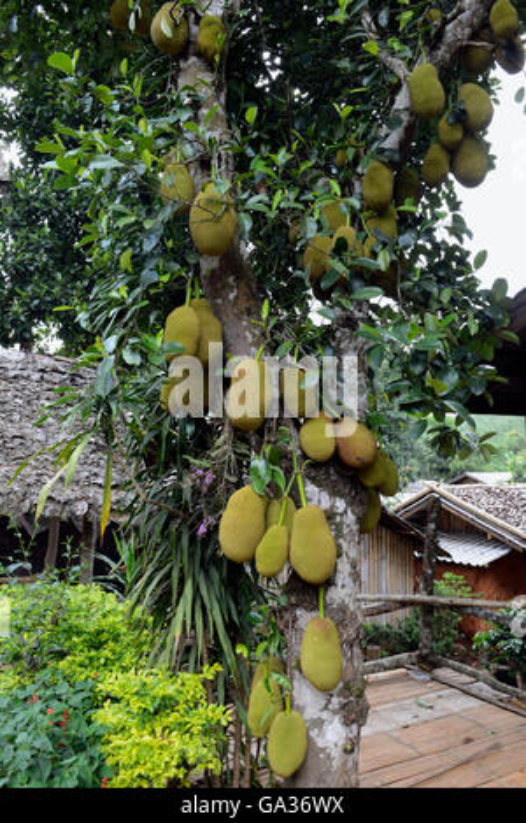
Prompt: Is the green shrub at (160, 727) set back farther from the camera than the large green jackfruit at (312, 546)?
Response: Yes.

Prompt: For this image, is the camera closer to the surface at (326, 85) or not, when compared with the surface at (202, 50)?
Response: No.

Prompt: Let me know whether the cluster of jackfruit at (355, 458) is farther from the camera than 6 m.
Response: No.

